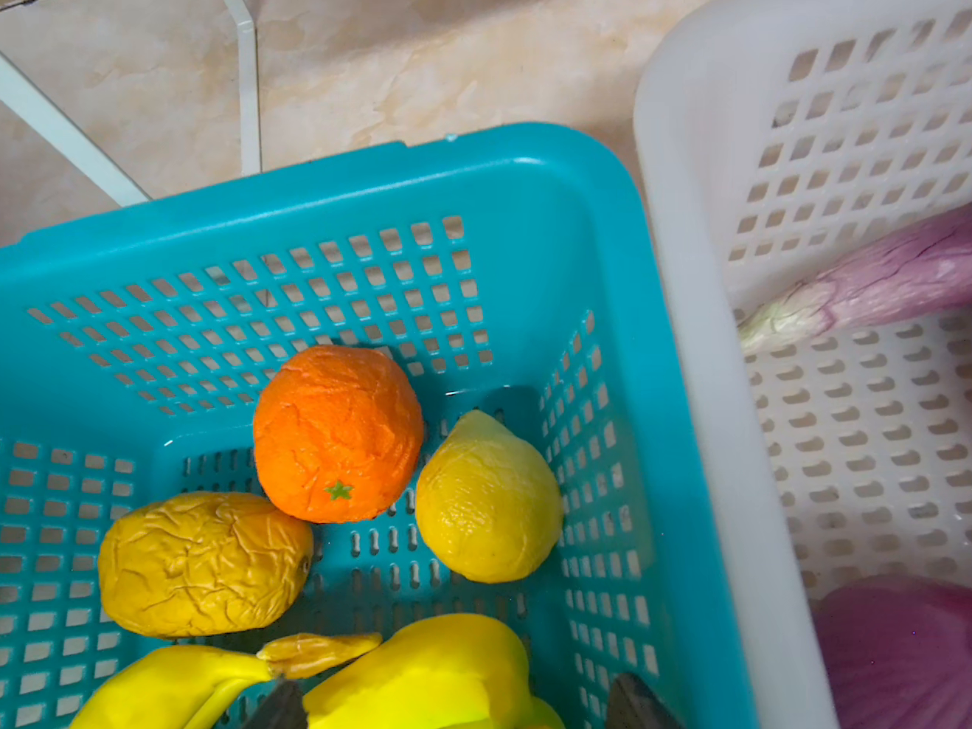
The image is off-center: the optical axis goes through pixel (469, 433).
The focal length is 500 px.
(1) How is the lemon positioned relative to the camera? Give its x, y, z in inches, where the axes are x right, y down, z forward.
Solution: (0.4, 1.0, 6.5)
